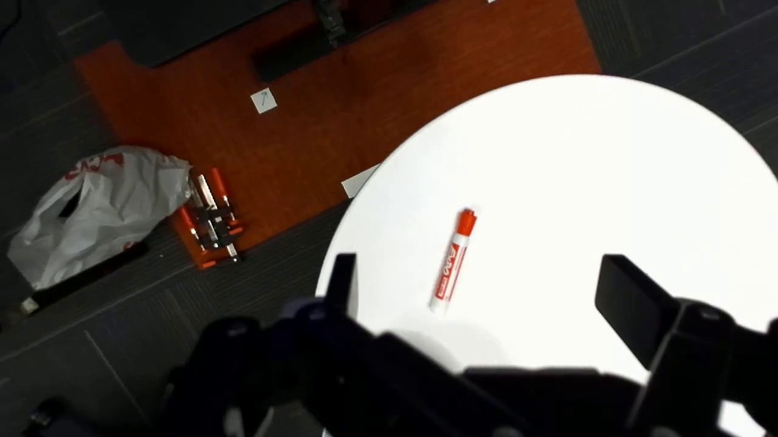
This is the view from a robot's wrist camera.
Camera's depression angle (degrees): 78°
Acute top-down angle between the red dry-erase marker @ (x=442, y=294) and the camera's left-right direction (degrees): 73°
